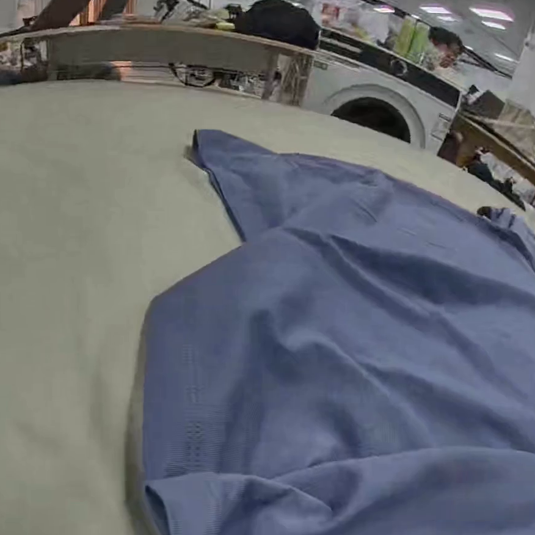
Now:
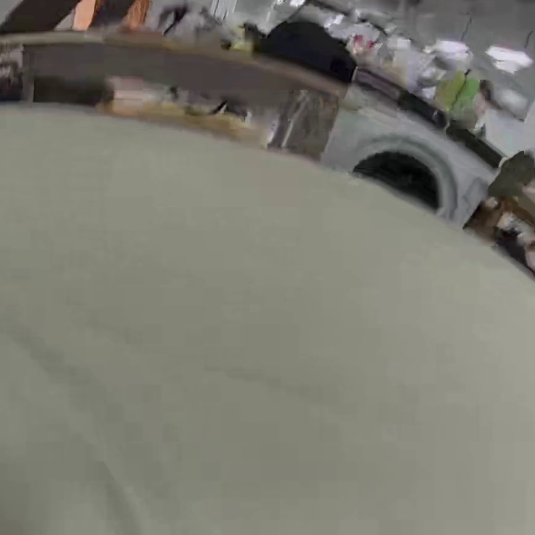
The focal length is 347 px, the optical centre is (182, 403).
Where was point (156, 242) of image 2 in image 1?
[186, 109]
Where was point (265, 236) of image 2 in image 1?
[241, 111]
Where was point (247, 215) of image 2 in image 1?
[231, 106]
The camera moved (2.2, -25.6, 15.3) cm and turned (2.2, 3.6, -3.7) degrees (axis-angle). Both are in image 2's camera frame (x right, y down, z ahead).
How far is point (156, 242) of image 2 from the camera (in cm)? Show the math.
Match in image 1: (186, 109)
Lens distortion: too large to triangulate
Estimated depth ≈ 19.2 cm
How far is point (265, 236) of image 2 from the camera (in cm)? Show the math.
Match in image 1: (241, 111)
Lens distortion: too large to triangulate
Estimated depth ≈ 22.0 cm
